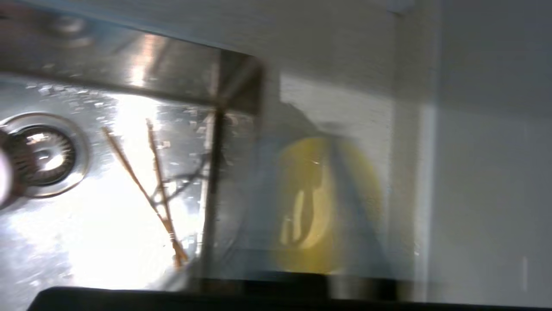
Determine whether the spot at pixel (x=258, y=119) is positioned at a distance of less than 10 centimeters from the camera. no
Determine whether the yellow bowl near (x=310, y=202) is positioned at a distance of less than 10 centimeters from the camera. no
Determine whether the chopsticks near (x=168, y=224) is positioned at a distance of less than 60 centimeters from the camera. yes
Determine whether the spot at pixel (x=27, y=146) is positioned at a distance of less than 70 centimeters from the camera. yes
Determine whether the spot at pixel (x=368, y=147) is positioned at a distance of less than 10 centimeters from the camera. no
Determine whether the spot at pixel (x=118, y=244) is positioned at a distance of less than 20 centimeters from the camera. no
